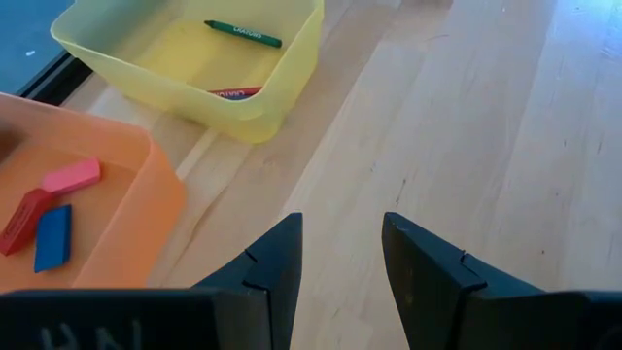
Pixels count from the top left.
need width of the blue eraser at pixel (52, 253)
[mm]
25 mm
